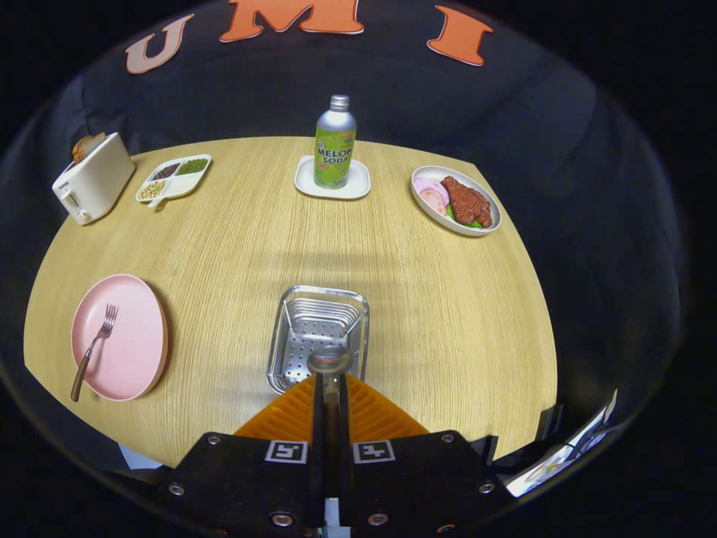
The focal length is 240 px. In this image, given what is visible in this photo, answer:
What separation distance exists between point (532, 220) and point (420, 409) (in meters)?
0.872

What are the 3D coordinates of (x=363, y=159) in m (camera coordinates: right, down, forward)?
(0.017, -0.277, 0.491)

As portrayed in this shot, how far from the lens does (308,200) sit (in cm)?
39.6

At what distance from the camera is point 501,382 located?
0.271 metres

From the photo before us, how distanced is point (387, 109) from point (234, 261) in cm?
58.5

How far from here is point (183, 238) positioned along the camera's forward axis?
314 millimetres

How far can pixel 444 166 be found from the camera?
546mm

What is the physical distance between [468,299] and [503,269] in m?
0.123

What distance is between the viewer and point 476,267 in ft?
1.232

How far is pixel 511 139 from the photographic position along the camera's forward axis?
534mm

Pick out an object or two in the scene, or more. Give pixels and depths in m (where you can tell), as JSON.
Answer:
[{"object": "wooden bench", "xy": [430, 314], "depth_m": 0.313}, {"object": "soda bottle", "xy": [335, 142], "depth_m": 0.318}, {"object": "divided snack tray", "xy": [174, 178], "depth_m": 0.367}, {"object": "wire cutlery holder", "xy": [318, 336]}, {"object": "pink plate", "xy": [135, 359], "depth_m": 0.193}, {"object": "toaster", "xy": [94, 179]}]

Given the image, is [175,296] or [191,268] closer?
[175,296]

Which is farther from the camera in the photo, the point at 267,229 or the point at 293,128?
the point at 293,128

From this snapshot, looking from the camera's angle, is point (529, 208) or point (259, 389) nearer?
point (259, 389)

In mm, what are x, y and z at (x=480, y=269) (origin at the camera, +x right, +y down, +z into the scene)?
(206, -1, 376)

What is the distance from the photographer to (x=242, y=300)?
0.915 feet

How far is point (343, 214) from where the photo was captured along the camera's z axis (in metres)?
0.387

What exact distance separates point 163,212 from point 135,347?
0.286 metres
